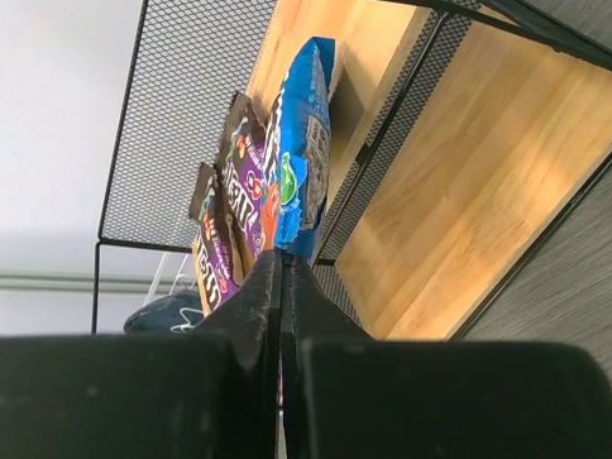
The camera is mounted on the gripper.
[request] Let me know the depth of the surface at column 8, row 244.
[A] 149.5 centimeters
[B] 43.9 centimeters
[C] 81.0 centimeters
[D] 23.8 centimeters
[reply] C
[request] Need to know if the surface at column 414, row 166 is further from the camera than the surface at column 597, row 154.
[A] Yes
[B] No
[reply] A
[request] Determine whether the surface at column 219, row 201 is located at a distance greater than 20 centimeters from the camera.
[A] Yes
[B] No
[reply] A
[request] The surface at column 336, row 70 or the surface at column 522, row 111: which one is nearer the camera?
[A] the surface at column 336, row 70
[B] the surface at column 522, row 111
[reply] A
